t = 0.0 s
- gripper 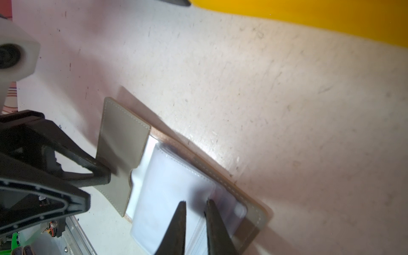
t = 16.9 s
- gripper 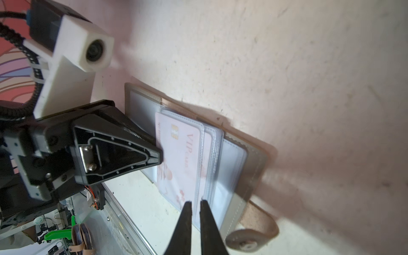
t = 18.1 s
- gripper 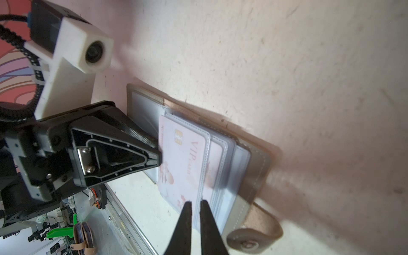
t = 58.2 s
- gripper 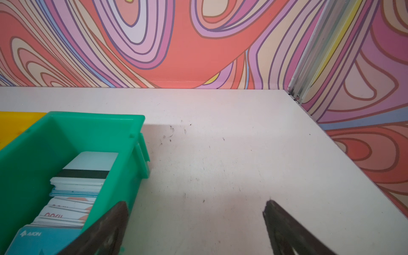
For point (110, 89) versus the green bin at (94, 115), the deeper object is point (110, 89).
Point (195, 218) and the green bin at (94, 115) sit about 7 inches from each other.
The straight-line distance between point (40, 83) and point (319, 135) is 29 inches.
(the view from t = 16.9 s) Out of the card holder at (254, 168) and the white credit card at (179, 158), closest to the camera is the card holder.
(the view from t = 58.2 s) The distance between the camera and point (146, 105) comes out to 13 inches.
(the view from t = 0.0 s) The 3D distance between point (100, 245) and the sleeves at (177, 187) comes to 8 inches.
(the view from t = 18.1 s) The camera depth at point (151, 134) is 6 inches.
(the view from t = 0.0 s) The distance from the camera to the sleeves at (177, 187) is 4 inches.
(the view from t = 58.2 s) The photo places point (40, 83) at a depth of 17 inches.
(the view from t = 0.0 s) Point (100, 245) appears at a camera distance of 8 inches.
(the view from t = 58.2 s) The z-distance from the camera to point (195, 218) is 7 inches.
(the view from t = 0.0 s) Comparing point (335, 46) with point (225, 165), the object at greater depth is point (225, 165).
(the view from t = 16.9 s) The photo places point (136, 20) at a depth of 5 inches.
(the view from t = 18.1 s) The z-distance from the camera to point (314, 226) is 3 inches.
